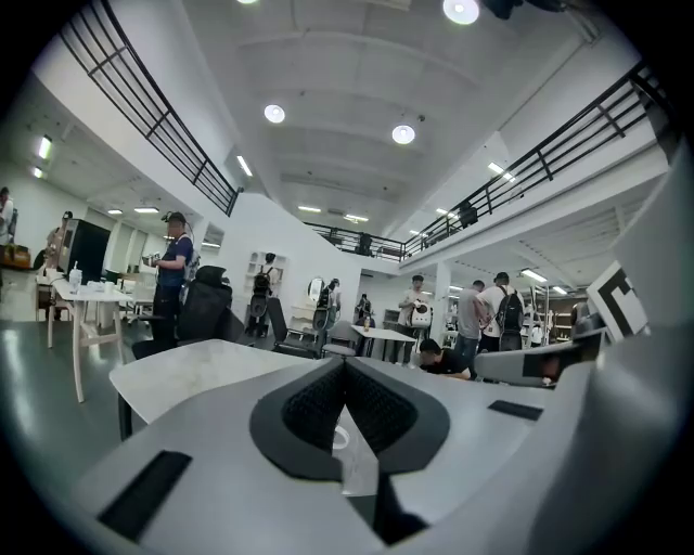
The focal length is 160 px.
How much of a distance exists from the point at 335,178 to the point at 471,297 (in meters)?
6.30

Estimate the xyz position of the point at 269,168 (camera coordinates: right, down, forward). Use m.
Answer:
(-3.013, -4.424, 5.472)

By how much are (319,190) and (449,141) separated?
5.34 m

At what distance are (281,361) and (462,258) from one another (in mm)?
3752

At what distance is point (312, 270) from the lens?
12.845 ft

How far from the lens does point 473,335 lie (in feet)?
6.64

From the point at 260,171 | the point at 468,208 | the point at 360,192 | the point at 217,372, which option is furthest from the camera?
the point at 360,192

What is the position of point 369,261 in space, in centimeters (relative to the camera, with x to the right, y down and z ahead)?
(82.0, -57.9, 544.8)

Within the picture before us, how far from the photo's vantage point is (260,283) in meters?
2.97

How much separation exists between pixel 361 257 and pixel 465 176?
13.694 ft

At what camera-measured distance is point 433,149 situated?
3.77 meters

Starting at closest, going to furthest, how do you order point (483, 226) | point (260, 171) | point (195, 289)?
1. point (195, 289)
2. point (483, 226)
3. point (260, 171)

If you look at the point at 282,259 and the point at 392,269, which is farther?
the point at 392,269

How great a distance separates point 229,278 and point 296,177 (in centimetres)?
511.2

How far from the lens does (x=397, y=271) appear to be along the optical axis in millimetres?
5511

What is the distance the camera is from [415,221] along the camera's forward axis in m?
6.32

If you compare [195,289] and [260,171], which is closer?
[195,289]

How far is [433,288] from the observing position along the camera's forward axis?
17.454 feet

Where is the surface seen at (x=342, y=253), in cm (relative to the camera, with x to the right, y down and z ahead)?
(-7.1, -65.8, 411.6)

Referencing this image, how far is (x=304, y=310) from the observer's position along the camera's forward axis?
11.930 ft

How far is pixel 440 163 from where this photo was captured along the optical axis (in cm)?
368.3

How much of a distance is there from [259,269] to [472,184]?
21.630 feet

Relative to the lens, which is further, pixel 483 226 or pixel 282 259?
pixel 282 259
